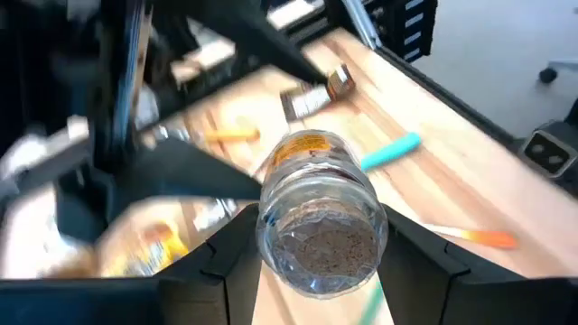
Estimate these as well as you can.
Looking through the camera, point (468, 239) is about 30.8 cm away.
Point (354, 65) sits 51.2 cm from the camera.
Point (448, 59) lies at roughly 153.3 cm from the camera.
Point (448, 59) and point (354, 65) are 130.7 cm apart.
In this photo, of point (405, 14) and point (70, 222), the one closer to the camera is point (70, 222).
Point (32, 187) lies at roughly 54.0 cm from the camera.
